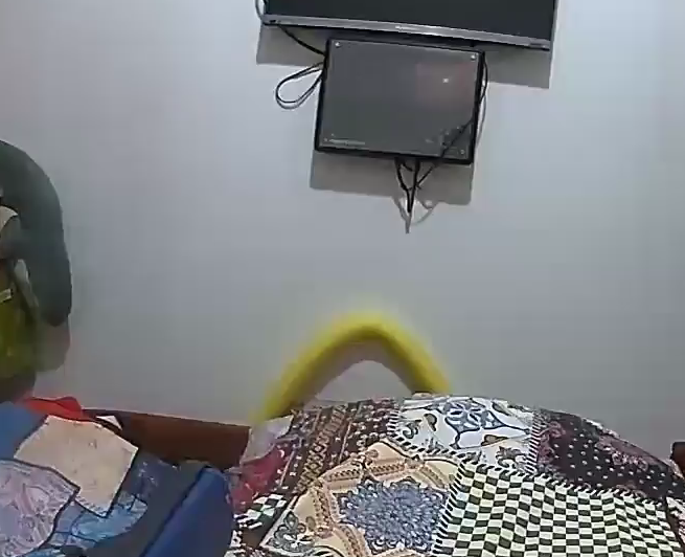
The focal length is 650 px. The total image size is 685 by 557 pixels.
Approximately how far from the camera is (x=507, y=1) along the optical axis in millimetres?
1445

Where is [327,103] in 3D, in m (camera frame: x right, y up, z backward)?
(-0.046, 0.423, -1.535)

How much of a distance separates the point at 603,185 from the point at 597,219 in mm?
91

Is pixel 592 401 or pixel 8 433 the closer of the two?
pixel 8 433

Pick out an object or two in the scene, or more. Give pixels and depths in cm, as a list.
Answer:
- patchwork quilt (8, 480): 92.5 cm
- cloth-covered table (552, 490): 72.7 cm

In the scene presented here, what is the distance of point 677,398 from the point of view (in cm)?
164.9

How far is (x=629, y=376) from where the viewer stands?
1.650 m

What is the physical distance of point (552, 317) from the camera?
5.387 feet

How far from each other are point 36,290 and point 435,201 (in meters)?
1.123

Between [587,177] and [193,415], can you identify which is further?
[193,415]

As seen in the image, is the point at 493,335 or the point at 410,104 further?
the point at 493,335

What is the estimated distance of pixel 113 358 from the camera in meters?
1.788

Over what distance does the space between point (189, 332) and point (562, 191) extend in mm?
1068

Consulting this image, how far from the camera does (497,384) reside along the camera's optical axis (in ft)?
5.553

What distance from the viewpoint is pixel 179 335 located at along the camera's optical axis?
1.753 meters

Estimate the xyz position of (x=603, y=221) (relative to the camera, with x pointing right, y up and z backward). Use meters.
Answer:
(0.678, 0.153, -1.580)

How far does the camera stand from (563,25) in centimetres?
150.3

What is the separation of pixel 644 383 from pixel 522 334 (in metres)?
0.394
